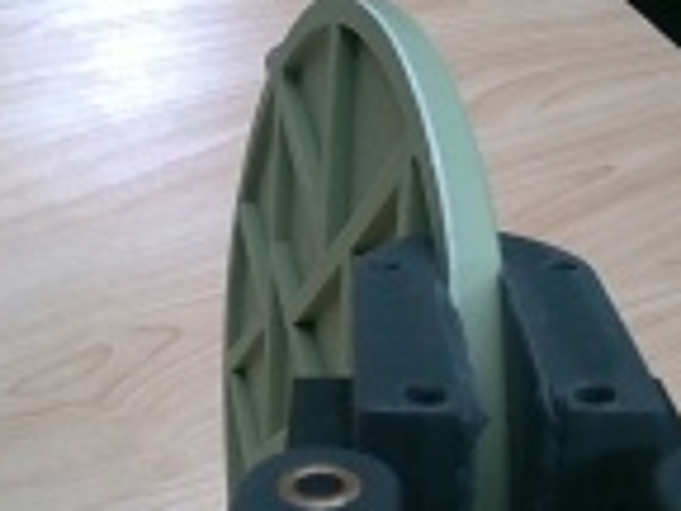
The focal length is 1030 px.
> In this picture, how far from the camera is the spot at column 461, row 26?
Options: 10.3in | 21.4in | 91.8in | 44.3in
21.4in
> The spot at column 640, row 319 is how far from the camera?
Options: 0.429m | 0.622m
0.429m
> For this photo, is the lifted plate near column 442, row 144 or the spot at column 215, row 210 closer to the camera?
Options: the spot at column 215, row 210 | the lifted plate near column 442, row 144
the lifted plate near column 442, row 144
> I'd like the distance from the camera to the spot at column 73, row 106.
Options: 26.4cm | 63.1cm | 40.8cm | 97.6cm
40.8cm
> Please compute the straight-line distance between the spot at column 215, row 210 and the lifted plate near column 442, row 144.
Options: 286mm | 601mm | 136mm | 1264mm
286mm
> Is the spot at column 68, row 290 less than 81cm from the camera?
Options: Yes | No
Yes
